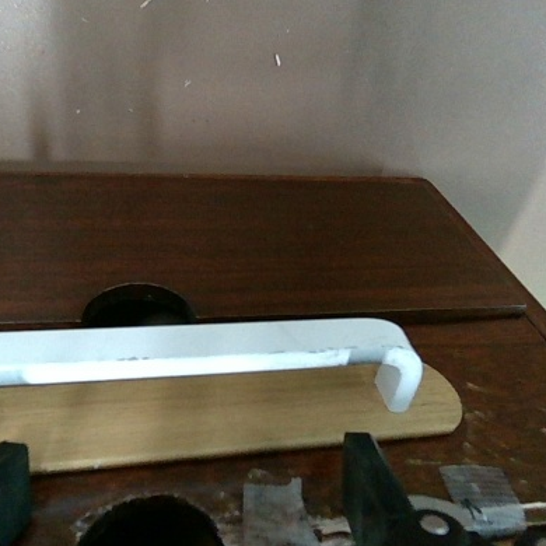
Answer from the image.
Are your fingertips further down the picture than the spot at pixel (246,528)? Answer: No
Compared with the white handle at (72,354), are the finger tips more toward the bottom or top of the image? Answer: Bottom
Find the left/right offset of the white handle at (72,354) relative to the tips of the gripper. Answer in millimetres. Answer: Left 26 mm
